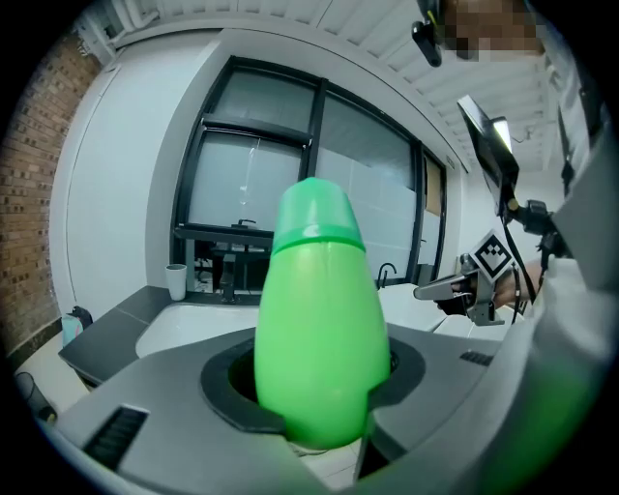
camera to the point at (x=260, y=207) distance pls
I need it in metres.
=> roughly 1.030m
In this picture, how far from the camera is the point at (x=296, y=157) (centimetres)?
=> roughly 106.9cm
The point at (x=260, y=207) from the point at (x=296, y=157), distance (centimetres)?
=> roughly 50.2cm
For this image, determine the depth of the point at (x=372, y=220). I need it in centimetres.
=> roughly 143.9cm
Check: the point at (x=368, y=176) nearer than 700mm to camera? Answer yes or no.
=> no
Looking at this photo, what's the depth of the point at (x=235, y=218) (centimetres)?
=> roughly 97.6cm
